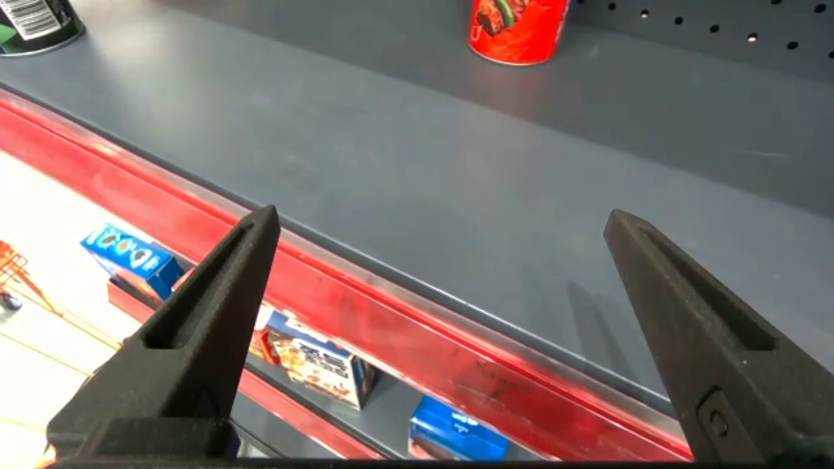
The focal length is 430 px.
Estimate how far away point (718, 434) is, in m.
0.079
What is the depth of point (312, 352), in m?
0.449
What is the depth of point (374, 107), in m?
0.248
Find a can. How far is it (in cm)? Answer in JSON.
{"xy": [514, 25], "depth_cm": 27.6}
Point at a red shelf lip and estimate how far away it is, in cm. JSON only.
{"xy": [563, 414], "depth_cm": 15.5}
